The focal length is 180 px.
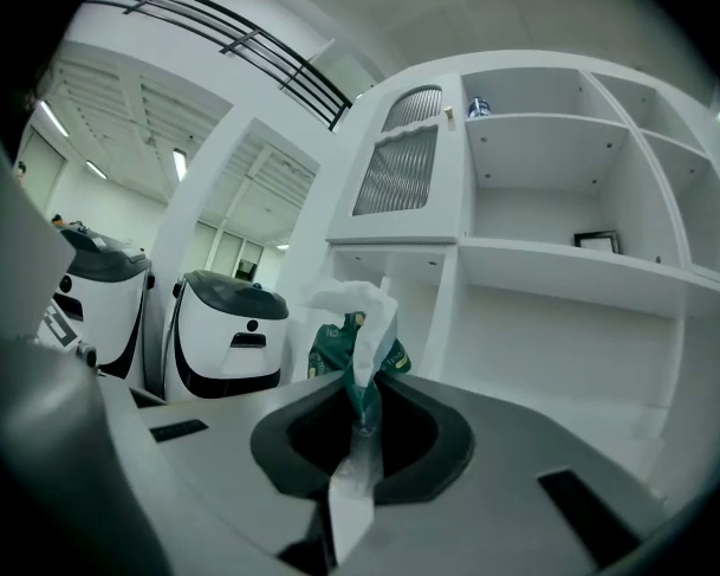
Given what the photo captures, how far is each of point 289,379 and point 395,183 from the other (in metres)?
1.12

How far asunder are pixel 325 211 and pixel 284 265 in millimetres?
568

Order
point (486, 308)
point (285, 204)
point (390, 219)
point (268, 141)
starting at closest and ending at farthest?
1. point (390, 219)
2. point (486, 308)
3. point (268, 141)
4. point (285, 204)

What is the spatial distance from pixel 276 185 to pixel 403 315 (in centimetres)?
275.6

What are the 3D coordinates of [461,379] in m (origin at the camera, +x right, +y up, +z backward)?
(0.264, -0.241, -0.403)

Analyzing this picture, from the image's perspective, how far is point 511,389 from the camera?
0.32 metres

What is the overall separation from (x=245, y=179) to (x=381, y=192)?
2.92 metres

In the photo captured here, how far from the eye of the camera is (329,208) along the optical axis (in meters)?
1.16

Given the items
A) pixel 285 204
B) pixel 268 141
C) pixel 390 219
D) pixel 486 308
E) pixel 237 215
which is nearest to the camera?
pixel 390 219

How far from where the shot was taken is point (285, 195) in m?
2.55

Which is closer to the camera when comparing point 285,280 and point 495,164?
point 495,164

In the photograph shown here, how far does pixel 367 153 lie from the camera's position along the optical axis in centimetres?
42.0

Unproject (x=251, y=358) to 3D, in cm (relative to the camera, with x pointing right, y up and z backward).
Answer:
(-49.4, -32.3, -71.9)

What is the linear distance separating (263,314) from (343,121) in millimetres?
2232

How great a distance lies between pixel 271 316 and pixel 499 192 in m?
1.01

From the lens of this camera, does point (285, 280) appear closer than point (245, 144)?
Yes

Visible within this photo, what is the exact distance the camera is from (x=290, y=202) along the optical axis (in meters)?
2.74

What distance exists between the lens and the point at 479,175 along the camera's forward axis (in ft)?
1.32

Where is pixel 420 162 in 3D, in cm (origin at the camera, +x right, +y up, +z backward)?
(12.1, 25.5, -30.7)

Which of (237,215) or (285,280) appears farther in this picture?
(237,215)

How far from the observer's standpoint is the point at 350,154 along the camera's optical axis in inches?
47.67

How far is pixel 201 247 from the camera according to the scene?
442.7cm

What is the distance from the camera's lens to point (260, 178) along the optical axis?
2.16 meters
